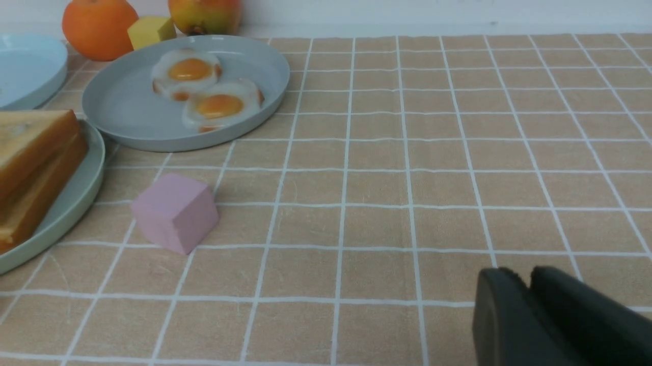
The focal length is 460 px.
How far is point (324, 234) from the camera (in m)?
0.31
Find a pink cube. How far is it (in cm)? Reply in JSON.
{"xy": [173, 209], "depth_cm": 28.2}
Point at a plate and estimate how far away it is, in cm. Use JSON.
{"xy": [130, 113], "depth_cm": 41.9}
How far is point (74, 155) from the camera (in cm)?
36.2
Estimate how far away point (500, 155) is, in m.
0.36
